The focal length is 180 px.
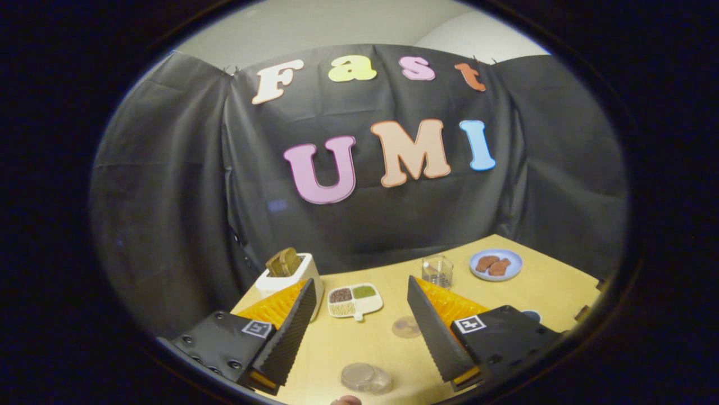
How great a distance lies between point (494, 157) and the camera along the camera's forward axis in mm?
789

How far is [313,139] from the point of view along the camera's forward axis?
681 millimetres

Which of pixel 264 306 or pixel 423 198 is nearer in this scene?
pixel 264 306

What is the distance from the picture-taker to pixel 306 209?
2.384 ft

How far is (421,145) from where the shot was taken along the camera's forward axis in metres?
0.733

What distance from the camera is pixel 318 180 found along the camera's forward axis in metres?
0.715

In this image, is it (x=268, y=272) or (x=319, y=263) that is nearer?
(x=268, y=272)

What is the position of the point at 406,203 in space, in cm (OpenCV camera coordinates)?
(18.0, -3.1, 76.9)

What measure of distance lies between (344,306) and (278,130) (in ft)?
2.570

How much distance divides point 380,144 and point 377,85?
0.348 metres

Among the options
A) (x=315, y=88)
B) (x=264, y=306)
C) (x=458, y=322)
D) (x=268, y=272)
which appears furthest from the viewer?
(x=315, y=88)

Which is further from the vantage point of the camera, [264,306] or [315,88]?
[315,88]

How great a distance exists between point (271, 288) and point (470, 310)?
1.294 feet

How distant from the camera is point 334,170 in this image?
0.715 meters

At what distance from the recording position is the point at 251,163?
65.2 cm

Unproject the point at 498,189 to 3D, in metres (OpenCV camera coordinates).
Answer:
(0.716, -0.122, 0.792)

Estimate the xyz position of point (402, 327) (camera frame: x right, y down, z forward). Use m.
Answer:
(0.089, 0.318, 0.342)

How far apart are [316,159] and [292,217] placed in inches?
11.50

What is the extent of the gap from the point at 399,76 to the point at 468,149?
54.9cm

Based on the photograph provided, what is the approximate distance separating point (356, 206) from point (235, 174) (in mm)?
555

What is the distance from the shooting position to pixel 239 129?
23.81 inches

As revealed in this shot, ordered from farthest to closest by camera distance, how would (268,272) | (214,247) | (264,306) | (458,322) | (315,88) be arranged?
(315,88)
(214,247)
(268,272)
(264,306)
(458,322)

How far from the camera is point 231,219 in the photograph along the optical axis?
0.620 m
